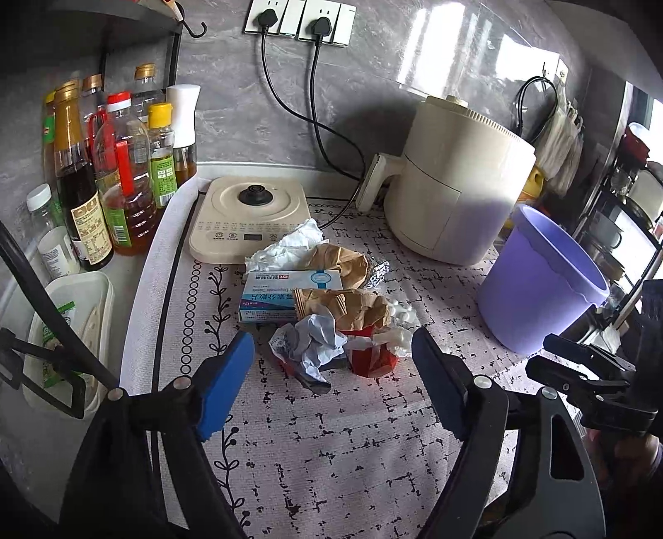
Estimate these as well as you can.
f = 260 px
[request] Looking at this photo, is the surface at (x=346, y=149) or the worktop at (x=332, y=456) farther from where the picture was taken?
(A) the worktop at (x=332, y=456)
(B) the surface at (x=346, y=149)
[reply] B
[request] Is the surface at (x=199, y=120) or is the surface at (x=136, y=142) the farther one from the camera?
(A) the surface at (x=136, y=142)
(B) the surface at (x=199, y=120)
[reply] B
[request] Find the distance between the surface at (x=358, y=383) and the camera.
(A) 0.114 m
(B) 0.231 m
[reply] B
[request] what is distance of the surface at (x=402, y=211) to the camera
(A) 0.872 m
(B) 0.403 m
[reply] B
